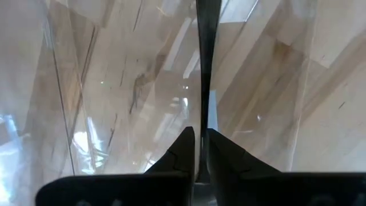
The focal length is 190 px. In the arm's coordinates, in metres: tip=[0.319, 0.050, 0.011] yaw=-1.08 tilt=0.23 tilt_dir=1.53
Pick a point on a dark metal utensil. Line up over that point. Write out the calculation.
Dark metal utensil: at (206, 63)
Where the gripper would land: (207, 123)
Offset right in the picture ~ -0.002 m
Offset up in the picture ~ 0.039 m
Picture right, in the arm's axes = (cos(yaw), sin(yaw)) = (cos(-1.08), sin(-1.08)) = (0.471, -0.882)
Picture up, in the arm's axes = (-sin(yaw), cos(yaw)) = (0.882, 0.471)
Move = offset right * picture right + offset up * picture up = -0.002 * (0.471, -0.882) + 0.039 * (0.882, 0.471) = (0.033, 0.020) m
Goal = tip + move = (0.319, 0.050) + (0.033, 0.020) = (0.352, 0.070) m
Distance to move = sqrt(0.033**2 + 0.020**2) = 0.039 m
Already lined up (within 0.02 m)? 0.039 >= 0.02, so no
